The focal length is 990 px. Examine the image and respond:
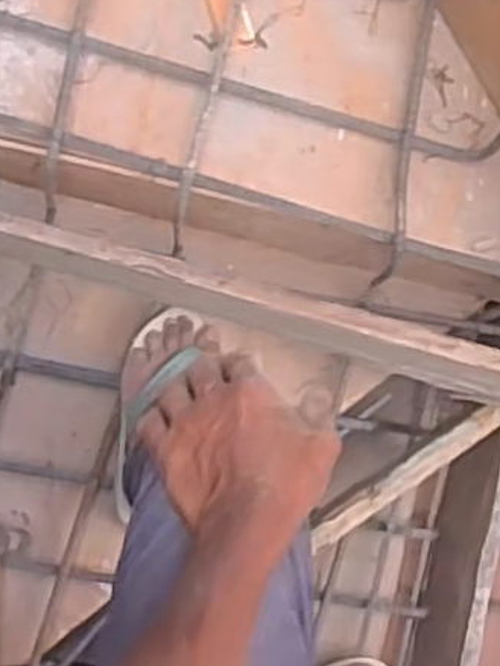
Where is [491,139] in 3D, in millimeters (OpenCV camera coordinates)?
(255, -204, 1045)

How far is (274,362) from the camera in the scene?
45.29 inches

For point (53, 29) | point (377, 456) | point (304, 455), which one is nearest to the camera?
point (304, 455)

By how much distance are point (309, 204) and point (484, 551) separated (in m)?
0.555

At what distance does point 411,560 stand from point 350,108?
2.198 feet

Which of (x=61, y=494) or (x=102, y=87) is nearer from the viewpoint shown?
(x=102, y=87)

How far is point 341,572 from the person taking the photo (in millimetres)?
1317

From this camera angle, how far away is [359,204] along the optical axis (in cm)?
101.2

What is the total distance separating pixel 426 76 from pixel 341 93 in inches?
3.55

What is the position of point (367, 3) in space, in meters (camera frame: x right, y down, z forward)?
(0.122, -0.342, 1.041)

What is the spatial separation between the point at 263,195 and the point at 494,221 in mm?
243

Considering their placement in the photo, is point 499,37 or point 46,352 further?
point 46,352

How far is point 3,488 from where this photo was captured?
1.162 meters

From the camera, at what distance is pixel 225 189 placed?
103.5 cm

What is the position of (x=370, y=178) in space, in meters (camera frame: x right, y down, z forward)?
(0.124, -0.158, 1.019)

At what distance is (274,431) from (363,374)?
571 millimetres

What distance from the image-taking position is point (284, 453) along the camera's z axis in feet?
1.965

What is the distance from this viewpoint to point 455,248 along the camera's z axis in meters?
1.009

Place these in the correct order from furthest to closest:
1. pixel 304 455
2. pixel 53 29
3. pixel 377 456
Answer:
1. pixel 377 456
2. pixel 53 29
3. pixel 304 455

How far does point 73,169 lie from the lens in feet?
3.323

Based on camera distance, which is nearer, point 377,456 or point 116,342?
point 116,342

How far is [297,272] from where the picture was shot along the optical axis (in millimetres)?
1203

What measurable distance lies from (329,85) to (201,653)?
725 millimetres
